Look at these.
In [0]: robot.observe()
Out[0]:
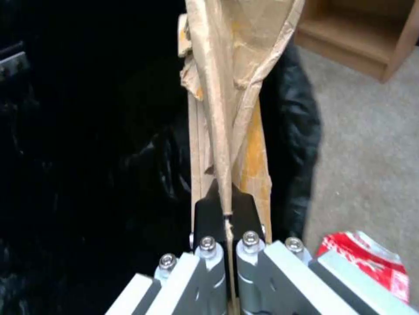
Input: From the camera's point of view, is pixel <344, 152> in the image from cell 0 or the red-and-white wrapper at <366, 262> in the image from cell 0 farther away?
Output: Pixel <344, 152> in the image from cell 0
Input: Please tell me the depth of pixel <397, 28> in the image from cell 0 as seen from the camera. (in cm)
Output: 86.5 cm
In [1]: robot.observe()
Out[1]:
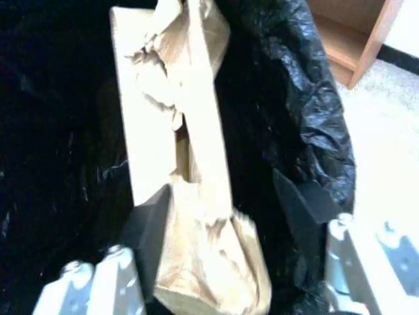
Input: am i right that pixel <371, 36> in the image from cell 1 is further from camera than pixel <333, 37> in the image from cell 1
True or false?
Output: False
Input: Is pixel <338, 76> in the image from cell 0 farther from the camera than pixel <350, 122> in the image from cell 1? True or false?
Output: True
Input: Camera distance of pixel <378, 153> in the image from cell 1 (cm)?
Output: 66.1 cm
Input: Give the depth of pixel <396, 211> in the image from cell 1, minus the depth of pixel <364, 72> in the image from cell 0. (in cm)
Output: -29.5 cm
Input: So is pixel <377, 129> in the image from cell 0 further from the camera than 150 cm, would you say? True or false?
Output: False
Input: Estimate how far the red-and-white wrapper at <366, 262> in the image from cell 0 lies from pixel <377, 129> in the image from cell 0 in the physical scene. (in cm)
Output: 40.0 cm
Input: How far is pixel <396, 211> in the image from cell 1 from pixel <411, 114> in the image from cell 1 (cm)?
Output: 42.1 cm
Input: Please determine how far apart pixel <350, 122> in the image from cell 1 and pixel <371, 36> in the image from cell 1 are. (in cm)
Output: 24.8 cm
